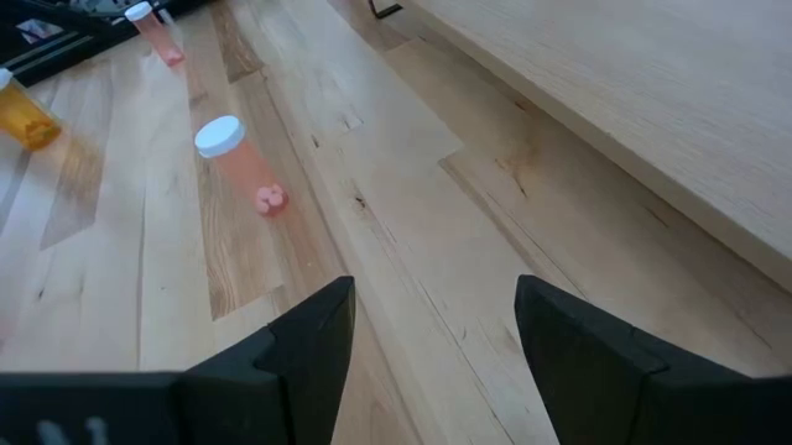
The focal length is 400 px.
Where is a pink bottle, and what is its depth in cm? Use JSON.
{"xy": [224, 146], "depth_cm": 21.6}
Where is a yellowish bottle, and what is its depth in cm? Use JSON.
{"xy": [29, 122], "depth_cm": 41.4}
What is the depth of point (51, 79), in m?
0.563
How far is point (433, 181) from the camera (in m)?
0.239
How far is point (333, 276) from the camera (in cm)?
21.5
